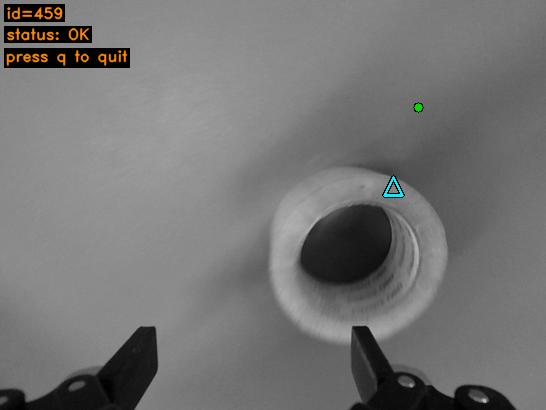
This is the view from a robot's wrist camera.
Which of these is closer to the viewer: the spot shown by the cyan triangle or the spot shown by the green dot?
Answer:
spot shown by the cyan triangle
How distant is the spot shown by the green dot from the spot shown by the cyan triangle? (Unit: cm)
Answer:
8.2
